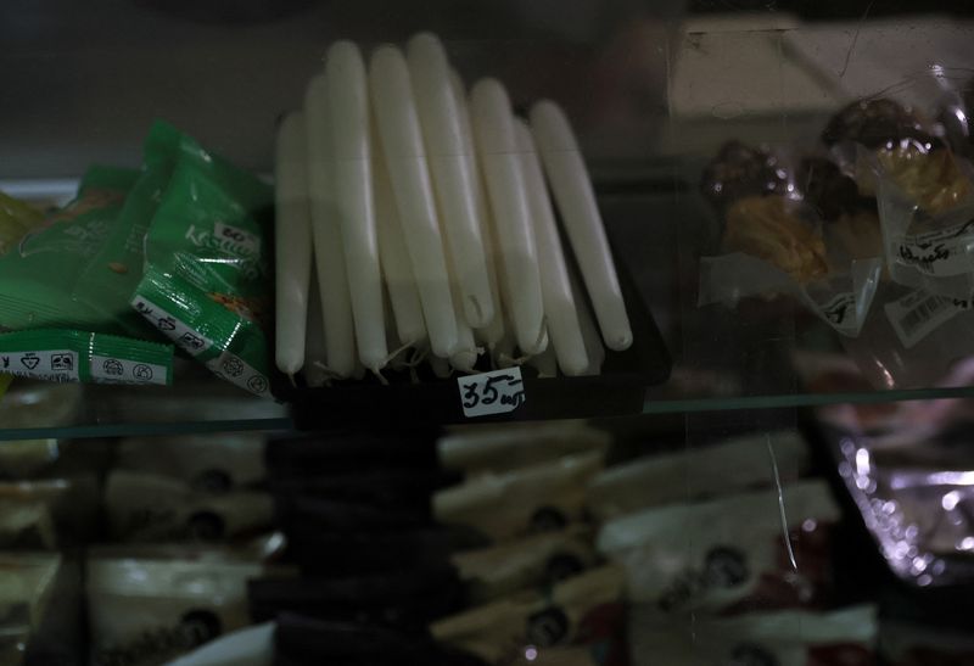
How wide does the white candle at <357, 197> measure? Tell me briefly.
Answer: Around 0.8 inches across.
checking depth order, the white plastic wrapper at <726, 552> or the white candle at <357, 197> nearer the camera? Tell me briefly.
Answer: The white candle is nearer.
Tell me the width of the bundle of white candles at <434, 225> in the real world. Tell me briefly.
Answer: The bundle of white candles at <434, 225>: about 7.9 inches.
What depth does the camera see the brown pastry at <875, 124> at? Tell me briefly.
Answer: I'd say 31.5 inches.
